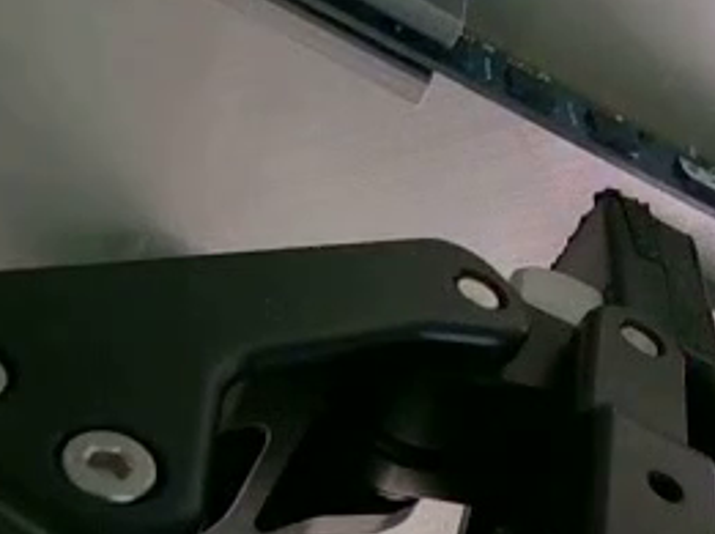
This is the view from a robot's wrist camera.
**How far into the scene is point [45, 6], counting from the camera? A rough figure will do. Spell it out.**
nineteen centimetres

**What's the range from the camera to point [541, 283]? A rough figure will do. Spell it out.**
fourteen centimetres

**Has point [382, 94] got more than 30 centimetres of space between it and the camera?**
no

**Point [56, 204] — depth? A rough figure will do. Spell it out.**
twenty-one centimetres

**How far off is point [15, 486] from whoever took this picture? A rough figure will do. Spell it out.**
seven centimetres

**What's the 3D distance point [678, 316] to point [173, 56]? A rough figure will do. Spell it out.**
ten centimetres

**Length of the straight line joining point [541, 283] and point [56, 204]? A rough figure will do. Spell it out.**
eleven centimetres

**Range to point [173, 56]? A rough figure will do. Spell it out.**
nineteen centimetres

